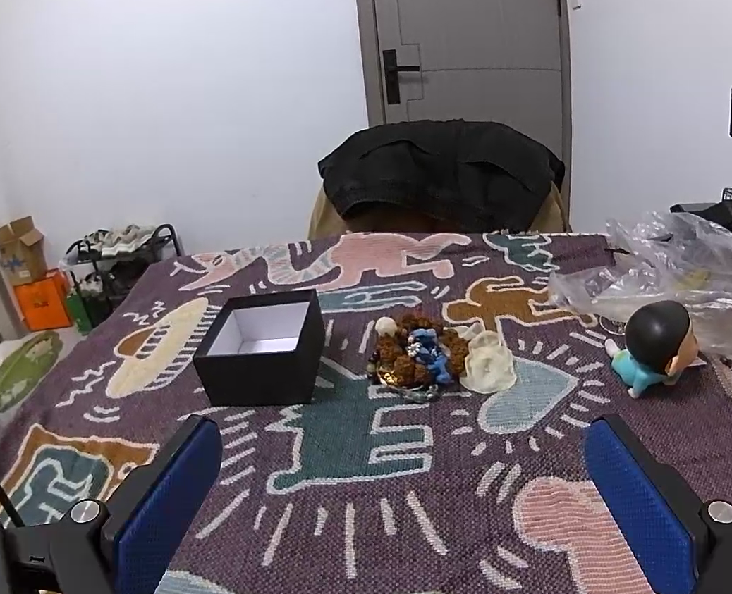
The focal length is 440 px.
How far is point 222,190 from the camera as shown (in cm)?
193.0

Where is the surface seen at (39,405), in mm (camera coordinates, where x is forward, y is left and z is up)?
(400, 395, -128)

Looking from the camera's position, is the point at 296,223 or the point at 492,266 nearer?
the point at 492,266

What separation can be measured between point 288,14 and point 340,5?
22.5 cm

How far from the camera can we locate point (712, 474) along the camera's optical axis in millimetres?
233

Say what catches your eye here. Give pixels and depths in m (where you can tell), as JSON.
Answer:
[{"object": "black jacket", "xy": [441, 180], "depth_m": 0.839}, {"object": "crumpled clear plastic bag", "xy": [670, 277]}]

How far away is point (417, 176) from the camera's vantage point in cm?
84.0

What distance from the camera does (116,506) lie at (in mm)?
71

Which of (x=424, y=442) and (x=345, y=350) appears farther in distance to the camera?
(x=345, y=350)

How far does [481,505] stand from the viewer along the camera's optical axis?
0.269 metres

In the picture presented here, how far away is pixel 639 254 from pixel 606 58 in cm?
121.7

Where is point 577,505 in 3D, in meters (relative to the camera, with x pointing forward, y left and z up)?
(0.248, -0.143, -0.145)

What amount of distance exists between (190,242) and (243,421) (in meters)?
1.895

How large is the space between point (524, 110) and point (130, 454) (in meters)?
1.863

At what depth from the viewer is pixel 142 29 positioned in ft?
5.125

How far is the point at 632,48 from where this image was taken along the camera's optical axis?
1002 mm

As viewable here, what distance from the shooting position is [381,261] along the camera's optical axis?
0.647 meters

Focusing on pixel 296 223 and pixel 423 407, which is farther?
pixel 296 223
